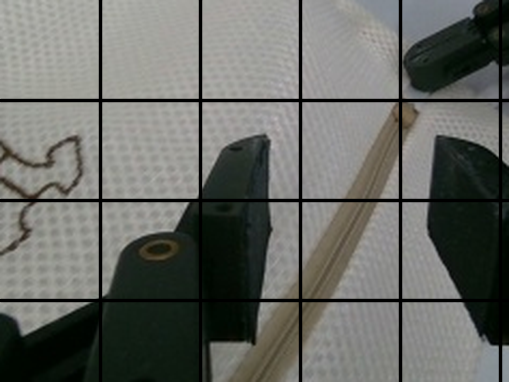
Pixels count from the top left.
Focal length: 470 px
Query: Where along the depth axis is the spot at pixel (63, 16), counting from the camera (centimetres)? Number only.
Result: 20.1
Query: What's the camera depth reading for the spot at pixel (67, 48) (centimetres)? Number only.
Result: 19.6
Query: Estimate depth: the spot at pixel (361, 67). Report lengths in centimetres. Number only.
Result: 22.8
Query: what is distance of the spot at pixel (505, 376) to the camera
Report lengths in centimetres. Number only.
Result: 19.5
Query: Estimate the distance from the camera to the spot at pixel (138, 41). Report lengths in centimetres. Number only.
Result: 20.2
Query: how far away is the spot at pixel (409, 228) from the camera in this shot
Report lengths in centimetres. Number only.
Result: 20.2
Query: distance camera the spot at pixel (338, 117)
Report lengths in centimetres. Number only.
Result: 20.4
